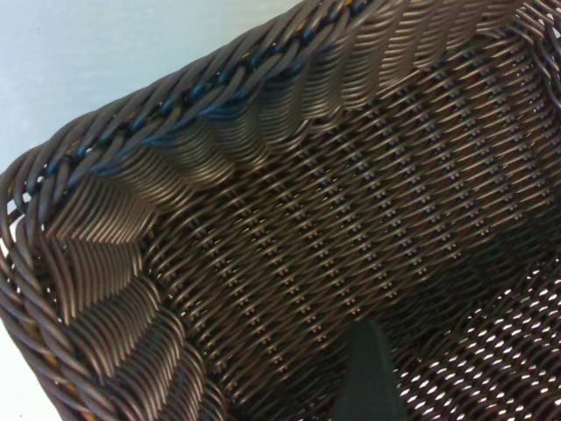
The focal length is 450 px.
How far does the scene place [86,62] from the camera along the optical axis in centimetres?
23.1

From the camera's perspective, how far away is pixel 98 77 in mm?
232

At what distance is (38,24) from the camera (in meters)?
0.23

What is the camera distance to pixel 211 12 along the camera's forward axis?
0.25 m

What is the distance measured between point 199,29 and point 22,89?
0.306 ft

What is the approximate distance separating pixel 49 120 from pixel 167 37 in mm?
73

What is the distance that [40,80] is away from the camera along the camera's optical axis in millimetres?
226

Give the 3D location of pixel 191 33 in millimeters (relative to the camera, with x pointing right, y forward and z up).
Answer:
(-51, 244, 88)

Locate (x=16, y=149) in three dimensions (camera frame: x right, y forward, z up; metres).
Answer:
(-0.131, 0.223, 0.024)

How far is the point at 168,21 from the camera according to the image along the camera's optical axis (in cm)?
24.1

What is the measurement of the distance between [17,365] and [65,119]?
12.2 cm

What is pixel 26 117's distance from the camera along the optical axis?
0.22 metres

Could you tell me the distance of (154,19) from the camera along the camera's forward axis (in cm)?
23.9

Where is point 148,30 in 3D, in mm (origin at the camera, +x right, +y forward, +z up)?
(-72, 239, 88)

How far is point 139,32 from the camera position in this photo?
23.7 centimetres

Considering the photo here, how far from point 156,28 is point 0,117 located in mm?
88
